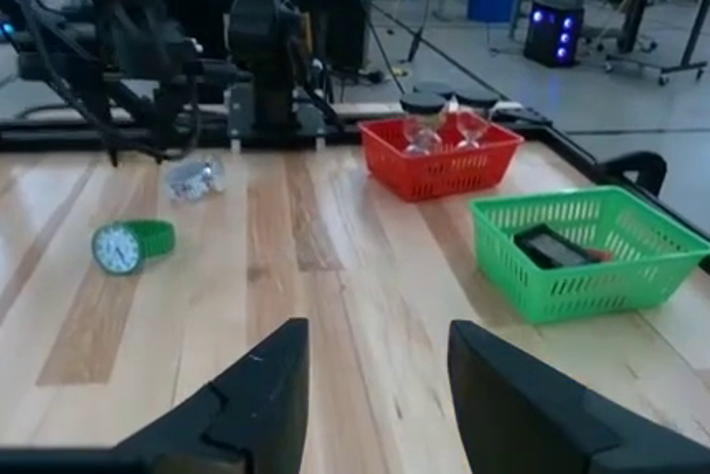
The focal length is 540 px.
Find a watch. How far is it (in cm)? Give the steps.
Location: (136, 240)
Opposite edges: (92, 251), (174, 241)
Size in pixels = √((174 - 92)² + (251 - 241)²) = 83 px
Physical size ≈ 6.6 cm
Depth = focal length · physical size / size in pixels = 540 · 6.6 / 83 = 42.9 cm
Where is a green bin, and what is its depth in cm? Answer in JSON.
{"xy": [601, 217], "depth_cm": 48.9}
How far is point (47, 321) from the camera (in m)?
0.394
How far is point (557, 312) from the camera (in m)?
0.404
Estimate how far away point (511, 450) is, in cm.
7.7
